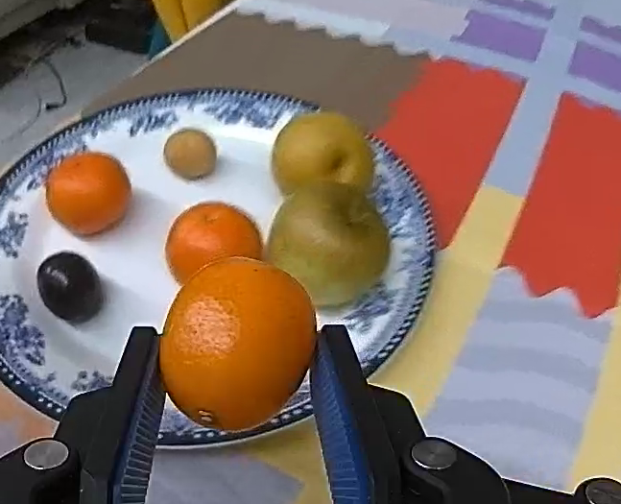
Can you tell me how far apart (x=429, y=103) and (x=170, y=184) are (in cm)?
16.6

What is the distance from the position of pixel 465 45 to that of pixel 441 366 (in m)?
0.269

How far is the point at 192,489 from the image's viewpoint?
0.192m

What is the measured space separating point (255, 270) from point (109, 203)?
0.163 meters

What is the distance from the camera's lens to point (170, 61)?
38.3 centimetres

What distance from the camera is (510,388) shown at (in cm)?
22.0

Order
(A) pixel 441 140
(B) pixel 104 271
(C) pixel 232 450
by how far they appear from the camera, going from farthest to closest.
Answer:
(A) pixel 441 140 > (B) pixel 104 271 > (C) pixel 232 450

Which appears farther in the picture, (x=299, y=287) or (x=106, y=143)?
(x=106, y=143)

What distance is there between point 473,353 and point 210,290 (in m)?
0.151

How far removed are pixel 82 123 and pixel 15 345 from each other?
14.9 cm

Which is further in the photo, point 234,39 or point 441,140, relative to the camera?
point 234,39

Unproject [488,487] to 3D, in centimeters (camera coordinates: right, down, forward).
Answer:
(2.6, 3.3, 7.7)

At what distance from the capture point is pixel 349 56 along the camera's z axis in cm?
39.1

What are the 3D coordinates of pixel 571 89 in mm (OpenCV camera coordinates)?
(180, -104, 365)

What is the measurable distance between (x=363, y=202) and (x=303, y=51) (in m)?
0.205

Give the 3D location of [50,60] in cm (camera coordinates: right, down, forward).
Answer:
(-88.6, -64.6, 181.2)

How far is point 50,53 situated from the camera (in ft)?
6.049

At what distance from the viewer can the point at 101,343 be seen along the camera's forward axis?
227 millimetres

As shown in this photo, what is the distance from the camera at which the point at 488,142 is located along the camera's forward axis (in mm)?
324

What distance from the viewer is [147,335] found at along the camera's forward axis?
11.3cm

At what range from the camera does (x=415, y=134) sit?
0.329 meters

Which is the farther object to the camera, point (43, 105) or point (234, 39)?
point (43, 105)

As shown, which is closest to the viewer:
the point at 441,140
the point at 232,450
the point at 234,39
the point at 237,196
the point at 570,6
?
the point at 232,450
